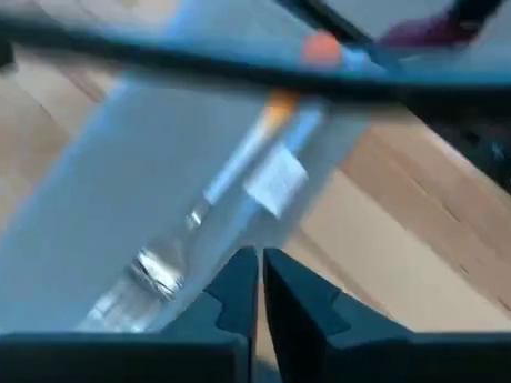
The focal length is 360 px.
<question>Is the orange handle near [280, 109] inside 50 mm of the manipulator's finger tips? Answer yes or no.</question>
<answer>No</answer>
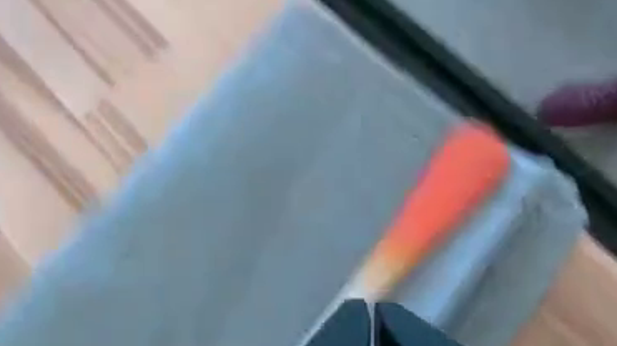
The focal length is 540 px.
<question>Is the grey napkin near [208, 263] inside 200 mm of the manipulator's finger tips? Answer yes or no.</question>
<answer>Yes</answer>
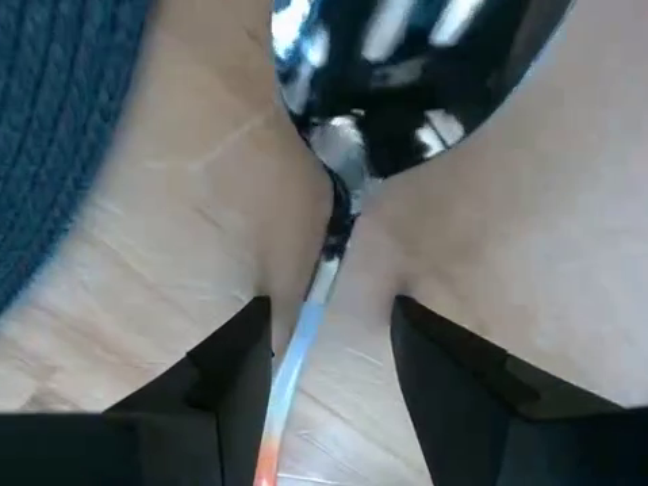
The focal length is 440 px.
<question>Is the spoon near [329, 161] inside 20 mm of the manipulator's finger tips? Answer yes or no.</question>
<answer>No</answer>
